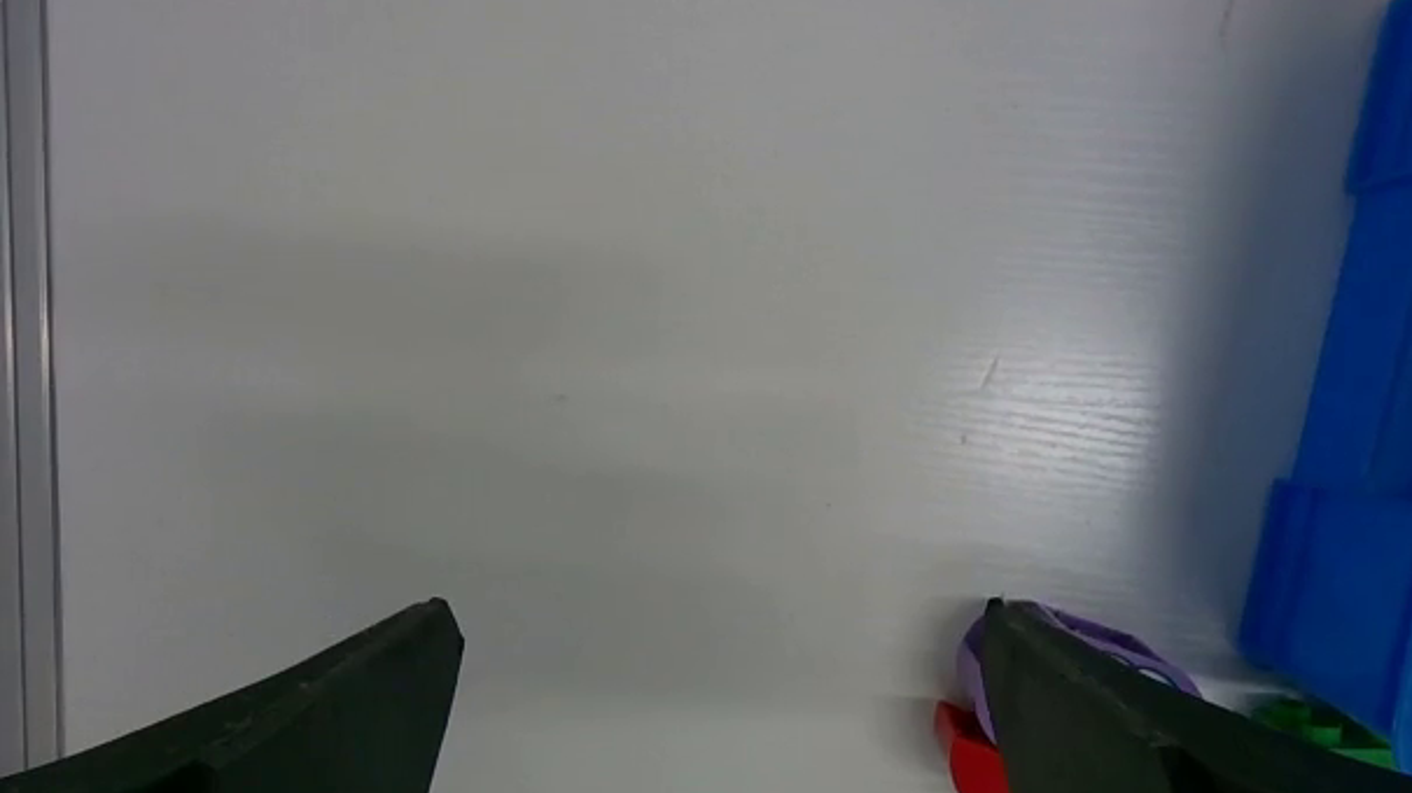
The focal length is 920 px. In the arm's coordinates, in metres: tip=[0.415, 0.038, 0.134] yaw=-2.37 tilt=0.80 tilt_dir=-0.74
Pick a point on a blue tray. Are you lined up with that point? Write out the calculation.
Blue tray: at (1366, 609)
Spot straight below the gripper: (757, 538)
Gap right in the image ≈ 0.144 m
Gap up in the image ≈ -0.011 m
Image right, in the arm's axes = (cos(yaw), sin(yaw)) = (cos(-2.37), sin(-2.37)) = (-0.717, -0.697)
Image up, in the arm's axes = (-sin(yaw), cos(yaw)) = (0.697, -0.717)
Move = gap right * image right + gap up * image up = 0.144 * (-0.717, -0.697) + (-0.011) * (0.697, -0.717) = (-0.111, -0.092) m
Goal = tip + move = (0.415, 0.038) + (-0.111, -0.092) = (0.304, -0.054) m
Length of the move = sqrt((-0.111)^2 + (-0.092)^2) = 0.144 m
Lined up (within 0.02 m)? 0.144 >= 0.02, so no
